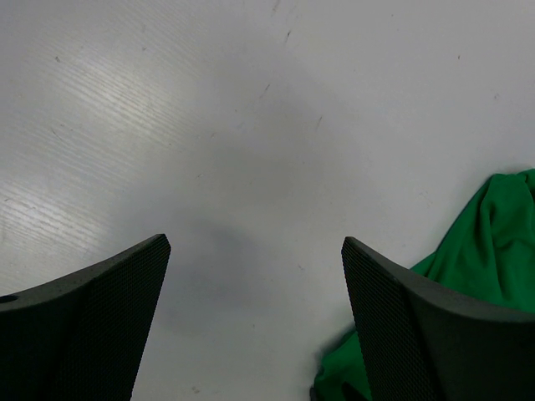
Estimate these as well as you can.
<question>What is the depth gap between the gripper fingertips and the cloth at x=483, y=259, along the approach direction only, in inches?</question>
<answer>Approx. 4.9in</answer>
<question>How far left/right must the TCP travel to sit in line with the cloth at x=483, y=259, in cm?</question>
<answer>27.6cm right</answer>
